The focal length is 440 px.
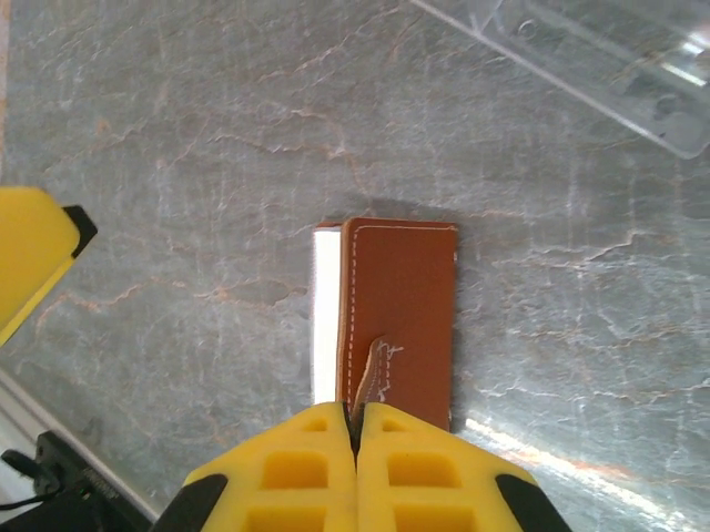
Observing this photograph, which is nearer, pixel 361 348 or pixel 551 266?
pixel 361 348

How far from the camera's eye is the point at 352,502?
5.7 cm

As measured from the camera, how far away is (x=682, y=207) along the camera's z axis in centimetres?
15.7

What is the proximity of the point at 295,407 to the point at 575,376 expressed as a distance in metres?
0.155

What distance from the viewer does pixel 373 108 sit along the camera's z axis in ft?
0.716

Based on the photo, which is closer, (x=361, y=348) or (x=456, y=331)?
(x=361, y=348)

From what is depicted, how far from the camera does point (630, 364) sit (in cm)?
16.9

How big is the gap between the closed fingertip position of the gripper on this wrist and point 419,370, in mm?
91

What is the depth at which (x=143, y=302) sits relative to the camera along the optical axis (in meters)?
0.327

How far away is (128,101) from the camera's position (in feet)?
1.053

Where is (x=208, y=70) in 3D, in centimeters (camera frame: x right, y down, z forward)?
(-9.7, -12.3, 27.6)

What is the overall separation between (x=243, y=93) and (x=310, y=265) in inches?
4.48

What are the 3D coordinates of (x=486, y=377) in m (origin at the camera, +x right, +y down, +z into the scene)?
(0.058, 0.053, 0.198)

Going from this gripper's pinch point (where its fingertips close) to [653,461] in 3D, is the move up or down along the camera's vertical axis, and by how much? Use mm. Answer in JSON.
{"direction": "down", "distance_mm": 42}

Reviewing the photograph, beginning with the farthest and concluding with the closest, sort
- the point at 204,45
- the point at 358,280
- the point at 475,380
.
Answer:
the point at 204,45 → the point at 475,380 → the point at 358,280

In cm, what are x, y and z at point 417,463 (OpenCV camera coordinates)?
(1.0, 3.3, 7.1)

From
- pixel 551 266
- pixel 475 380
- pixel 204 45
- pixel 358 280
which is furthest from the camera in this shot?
pixel 204 45

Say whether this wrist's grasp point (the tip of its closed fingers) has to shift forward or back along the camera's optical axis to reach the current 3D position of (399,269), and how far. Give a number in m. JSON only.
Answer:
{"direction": "forward", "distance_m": 0.075}

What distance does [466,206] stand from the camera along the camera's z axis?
198 mm

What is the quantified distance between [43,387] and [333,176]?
387 mm

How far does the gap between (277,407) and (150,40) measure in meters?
0.267

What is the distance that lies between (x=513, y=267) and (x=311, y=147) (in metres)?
0.125

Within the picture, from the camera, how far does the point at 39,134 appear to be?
391 millimetres

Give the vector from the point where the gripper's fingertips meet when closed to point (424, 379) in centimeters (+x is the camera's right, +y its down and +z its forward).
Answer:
(2.7, 1.4, 9.0)

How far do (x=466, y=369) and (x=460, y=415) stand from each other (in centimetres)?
2.3

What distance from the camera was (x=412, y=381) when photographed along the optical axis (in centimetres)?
17.7
